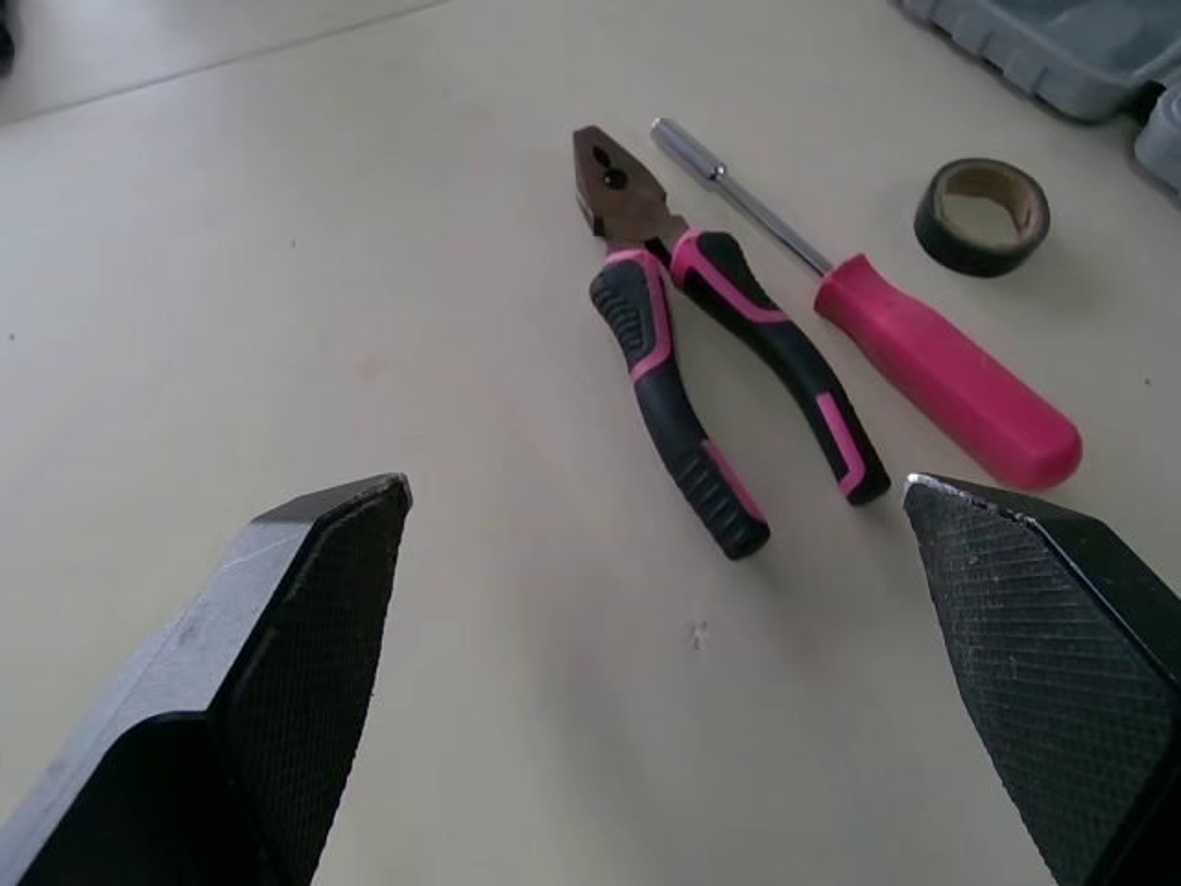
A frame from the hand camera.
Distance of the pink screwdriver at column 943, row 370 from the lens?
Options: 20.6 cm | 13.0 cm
20.6 cm

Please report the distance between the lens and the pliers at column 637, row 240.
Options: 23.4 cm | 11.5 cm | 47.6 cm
23.4 cm

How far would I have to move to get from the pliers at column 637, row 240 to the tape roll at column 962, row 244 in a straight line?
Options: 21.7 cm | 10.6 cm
10.6 cm

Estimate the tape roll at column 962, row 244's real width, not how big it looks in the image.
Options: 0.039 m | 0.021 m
0.039 m

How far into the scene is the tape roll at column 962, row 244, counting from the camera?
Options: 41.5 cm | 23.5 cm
23.5 cm

